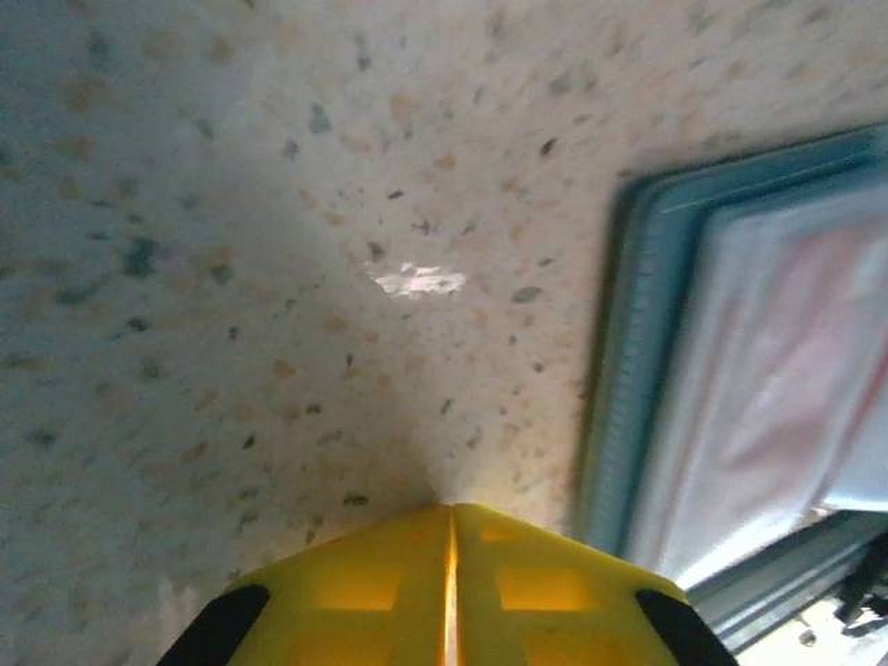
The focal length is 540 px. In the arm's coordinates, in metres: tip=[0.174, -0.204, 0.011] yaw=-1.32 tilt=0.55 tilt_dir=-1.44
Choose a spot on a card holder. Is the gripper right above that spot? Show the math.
Card holder: pixel (652, 361)
Where the gripper would land: (449, 528)
Offset right in the picture ~ 0.038 m
Offset up in the picture ~ 0.025 m
Picture right, in the arm's axes = (cos(yaw), sin(yaw)) = (cos(-1.32), sin(-1.32)) = (0.248, -0.969)
Picture up, in the arm's axes = (-sin(yaw), cos(yaw)) = (0.969, 0.248)
Move = offset right * picture right + offset up * picture up = 0.038 * (0.248, -0.969) + 0.025 * (0.969, 0.248) = (0.034, -0.031) m
New position = tip + move = (0.174, -0.204) + (0.034, -0.031) = (0.208, -0.235) m
Distance to move = sqrt(0.034**2 + (-0.031)**2) = 0.046 m
Lined up (within 0.02 m)? 0.046 >= 0.02, so no
